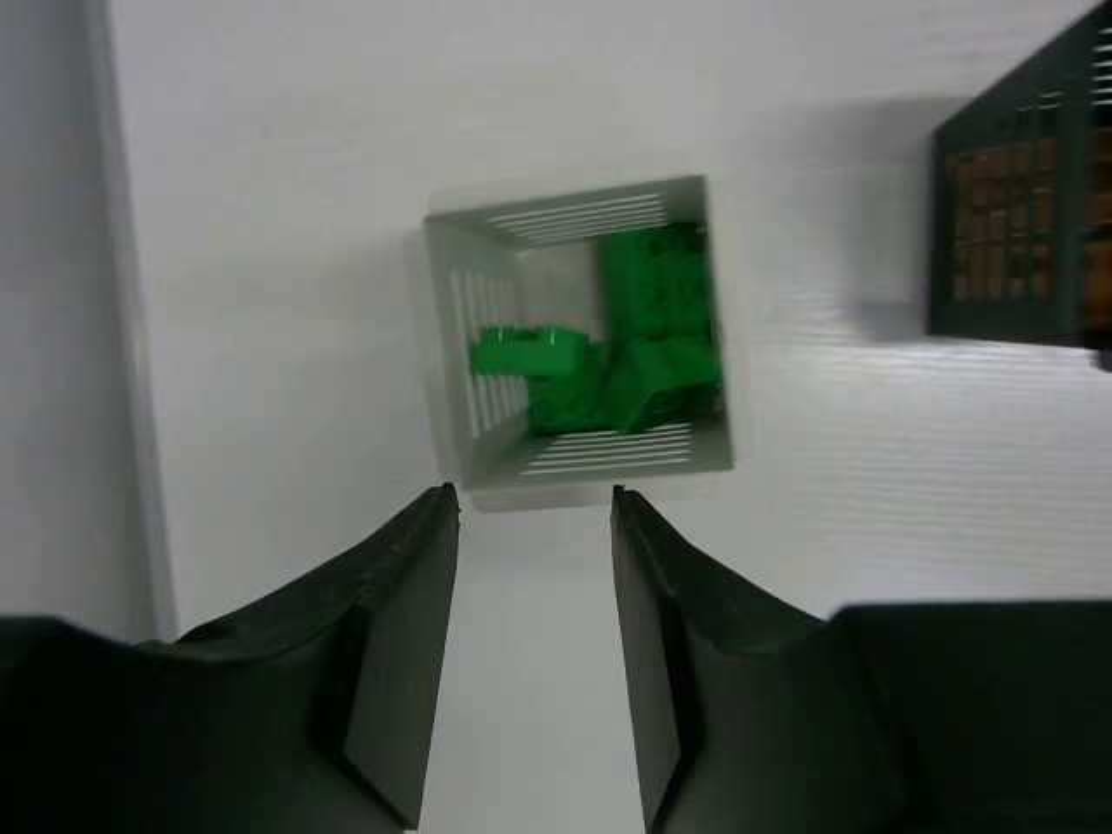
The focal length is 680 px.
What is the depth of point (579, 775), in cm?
30.8
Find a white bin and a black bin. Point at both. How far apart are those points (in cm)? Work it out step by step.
White bin: pixel (456, 365), depth ~ 19.3 cm
Black bin: pixel (1025, 209), depth ~ 17.2 cm
Difference across the image ~ 15.3 cm
Depth difference = 19.3 - 17.2 = 2.1 cm
Distance = sqrt(difference across the image**2 + depth difference**2) = sqrt(15.3**2 + 2.1**2) = 15.4 cm
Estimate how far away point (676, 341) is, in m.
0.24
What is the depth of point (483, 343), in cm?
21.4
